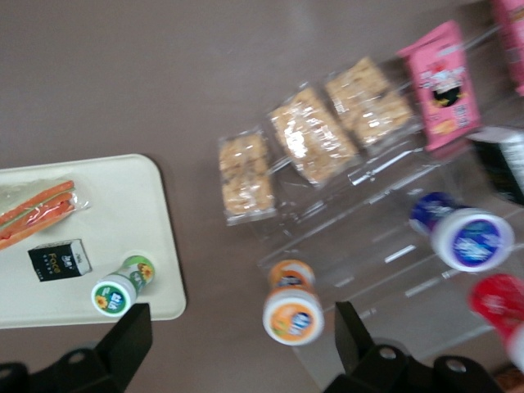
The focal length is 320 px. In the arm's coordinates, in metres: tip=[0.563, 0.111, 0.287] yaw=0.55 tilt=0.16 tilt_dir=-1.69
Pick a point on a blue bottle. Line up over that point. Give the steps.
Blue bottle: pixel (463, 234)
Where the gripper would land: (279, 182)
Error right in the picture ~ 0.165 m
Error up in the picture ~ -0.010 m
Picture right, in the arm's axes = (cos(yaw), sin(yaw)) = (cos(0.55), sin(0.55)) = (0.853, 0.523)
Picture up, in the arm's axes = (-sin(yaw), cos(yaw)) = (-0.523, 0.853)
Move = error right * picture right + error up * picture up = 0.165 * (0.853, 0.523) + (-0.010) * (-0.523, 0.853) = (0.146, 0.078) m
Goal = tip + move = (0.563, 0.111) + (0.146, 0.078) = (0.709, 0.189) m
Distance to move = sqrt(0.146**2 + 0.078**2) = 0.166 m
Lined up before the move (within 0.02 m)? 0.166 >= 0.02, so no
